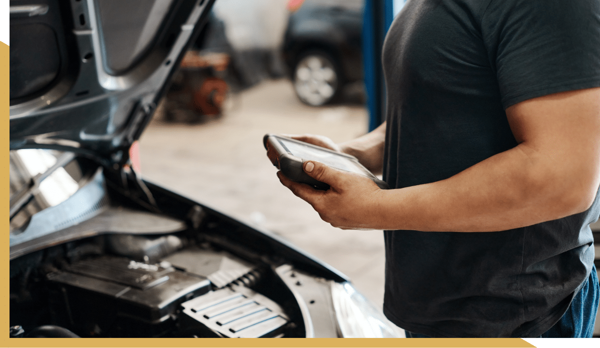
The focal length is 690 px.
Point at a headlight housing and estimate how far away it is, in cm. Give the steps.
Position in the image: (359, 314)
Endpoints: (331, 292), (403, 336)
Size in pixels = √((403 − 331)² + (336 − 292)²) = 84 px
Actual size ≈ 17.2 cm
Distance from the camera = focal length × actual size / size in pixels = 690 × 17.2 / 84 = 141.3 cm
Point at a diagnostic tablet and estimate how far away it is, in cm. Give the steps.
Position in the image: (308, 152)
Endpoints: (265, 147), (389, 186)
Size in pixels = √((389 − 265)² + (186 − 147)²) = 130 px
Actual size ≈ 21.8 cm
Distance from the camera = focal length × actual size / size in pixels = 690 × 21.8 / 130 = 115.7 cm
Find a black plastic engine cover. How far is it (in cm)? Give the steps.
Position in the image: (120, 294)
Endpoints: (51, 297), (209, 288)
Size in pixels = √((209 − 51)² + (297 − 288)²) = 158 px
Actual size ≈ 33.4 cm
Distance from the camera = focal length × actual size / size in pixels = 690 × 33.4 / 158 = 145.9 cm
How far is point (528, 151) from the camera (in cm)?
95.1
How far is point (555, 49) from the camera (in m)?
0.93
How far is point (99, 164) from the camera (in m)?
1.76
